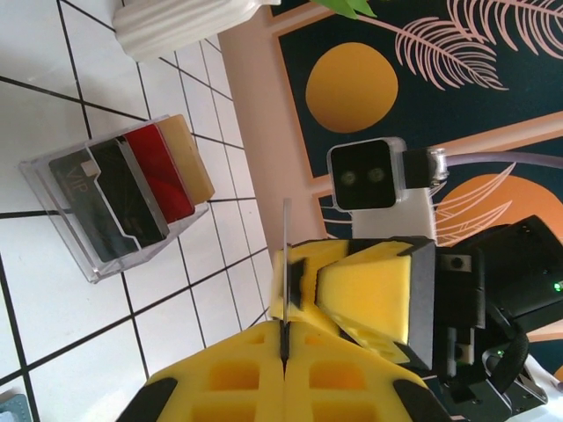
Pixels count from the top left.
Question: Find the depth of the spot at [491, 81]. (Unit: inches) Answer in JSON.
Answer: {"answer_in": 24.8}

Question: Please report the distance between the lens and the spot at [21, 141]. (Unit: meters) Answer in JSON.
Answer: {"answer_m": 0.252}

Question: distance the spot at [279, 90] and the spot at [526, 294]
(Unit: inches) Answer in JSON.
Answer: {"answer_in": 24.5}

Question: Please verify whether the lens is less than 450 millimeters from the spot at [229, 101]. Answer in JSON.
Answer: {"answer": false}

